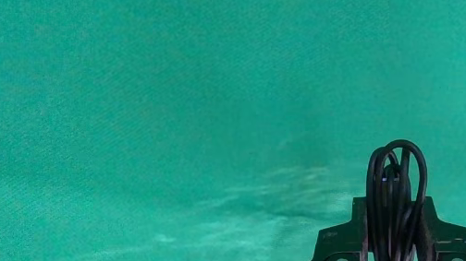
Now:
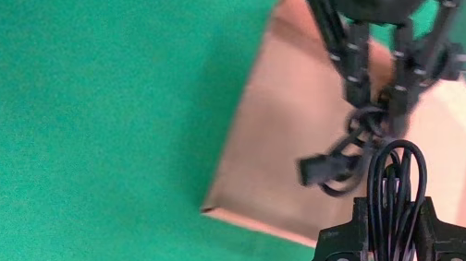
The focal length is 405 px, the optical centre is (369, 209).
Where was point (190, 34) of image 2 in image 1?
out of view
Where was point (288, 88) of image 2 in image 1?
out of view
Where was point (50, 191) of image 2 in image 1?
out of view
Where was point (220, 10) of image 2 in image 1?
out of view
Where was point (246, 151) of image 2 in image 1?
out of view
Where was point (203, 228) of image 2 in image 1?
out of view
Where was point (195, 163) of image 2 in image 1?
out of view
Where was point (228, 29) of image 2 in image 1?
out of view
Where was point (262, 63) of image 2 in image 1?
out of view
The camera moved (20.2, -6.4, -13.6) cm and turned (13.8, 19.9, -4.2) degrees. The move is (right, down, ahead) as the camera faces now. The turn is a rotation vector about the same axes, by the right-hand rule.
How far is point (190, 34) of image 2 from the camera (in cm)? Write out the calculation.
Same point in image 1: out of view, so can't triangulate
Estimated depth ~ 39.4 cm
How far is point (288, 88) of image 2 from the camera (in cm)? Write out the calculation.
Same point in image 1: out of view, so can't triangulate
Estimated depth ~ 44.7 cm
